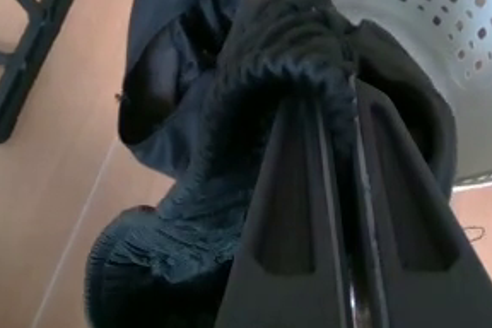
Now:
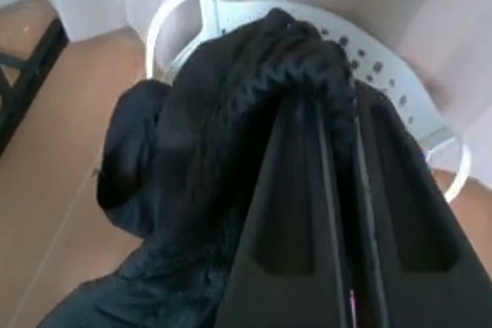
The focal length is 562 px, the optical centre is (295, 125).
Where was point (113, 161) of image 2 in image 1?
[141, 78]
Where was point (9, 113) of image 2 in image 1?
[38, 30]
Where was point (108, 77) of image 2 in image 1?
out of view
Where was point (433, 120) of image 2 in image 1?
out of view
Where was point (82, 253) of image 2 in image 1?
[132, 190]
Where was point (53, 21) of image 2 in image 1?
out of view
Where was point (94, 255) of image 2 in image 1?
[146, 192]
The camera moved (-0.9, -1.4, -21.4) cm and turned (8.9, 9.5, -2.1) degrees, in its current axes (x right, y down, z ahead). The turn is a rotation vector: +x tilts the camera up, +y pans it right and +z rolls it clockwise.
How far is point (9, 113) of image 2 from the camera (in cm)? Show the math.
Same point in image 1: (38, 30)
Lens distortion: small
With the camera's turn undone = (38, 30) rotated by (-8.9, -9.5, 2.1) degrees = (-77, 102)
Shift in x = -77 - 9 = -86 px
Pixels from centre = -77 - 295 = -372 px
Depth = (focal length × move right - pixels from centre × move ahead) / shift = (562 × (-0.9) - (-372) × (-21.4)) / (-86) = (-505.8 - 7960.8) / (-86) = -8466.6 / (-86) = 98.4 cm
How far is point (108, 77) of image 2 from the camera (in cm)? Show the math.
Same point in image 1: out of view, so can't triangulate
Depth by eye ≈ 109.9 cm
